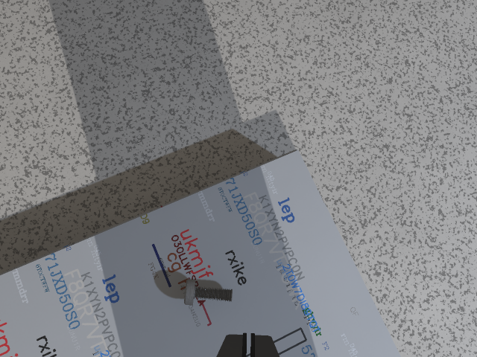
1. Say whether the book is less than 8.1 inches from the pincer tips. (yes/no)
Yes.
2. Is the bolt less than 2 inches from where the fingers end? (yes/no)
No.
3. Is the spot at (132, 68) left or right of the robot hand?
left
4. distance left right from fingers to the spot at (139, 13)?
2.8 inches to the left, roughly.
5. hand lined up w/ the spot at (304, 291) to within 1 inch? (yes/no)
No.
